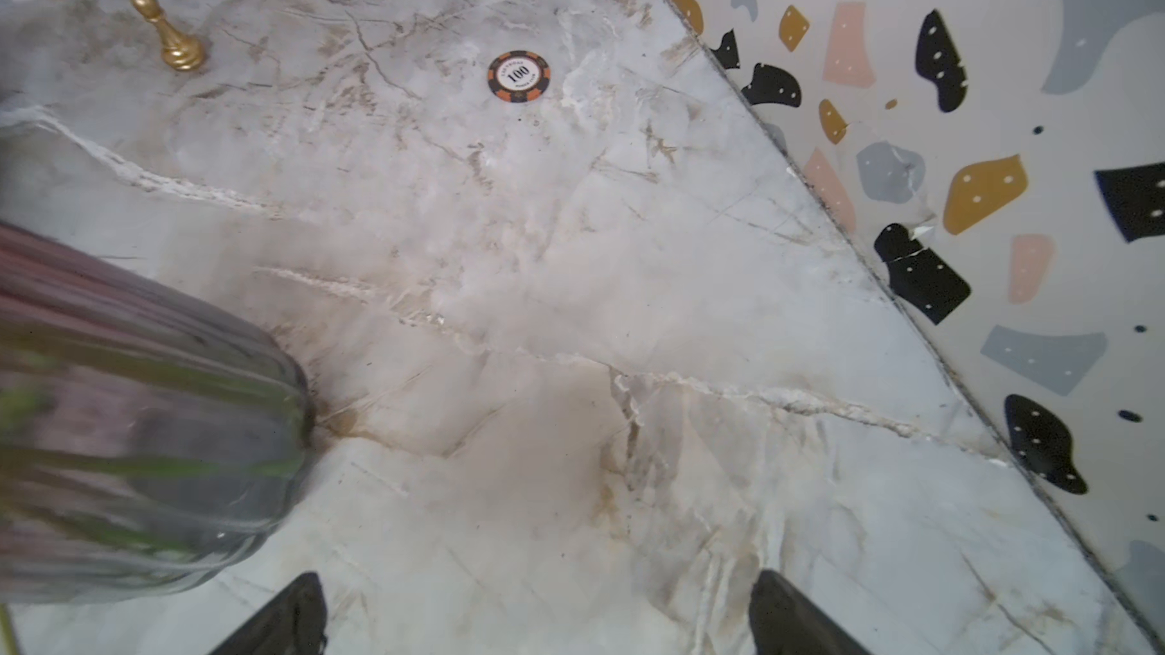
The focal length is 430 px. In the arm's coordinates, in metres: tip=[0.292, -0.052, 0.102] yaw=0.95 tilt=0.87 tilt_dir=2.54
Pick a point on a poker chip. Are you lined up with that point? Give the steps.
Poker chip: at (520, 69)
Where the gripper would land if it went straight down: (546, 572)
Offset right in the image ≈ -0.017 m
Offset up in the image ≈ 0.269 m
Image right, in the arm's axes = (cos(yaw), sin(yaw)) = (cos(0.95), sin(0.95)) = (0.582, 0.813)
Image up, in the arm's axes = (-sin(yaw), cos(yaw)) = (-0.813, 0.582)
Move = offset right × image right + offset up × image up = -0.017 × (0.582, 0.813) + 0.269 × (-0.813, 0.582) = (-0.229, 0.143) m
Target = tip + move = (0.292, -0.052) + (-0.229, 0.143) = (0.063, 0.091) m
Distance to move = √((-0.229)² + 0.143²) = 0.270 m
Lined up (within 0.02 m)? 0.270 ≥ 0.02, so no
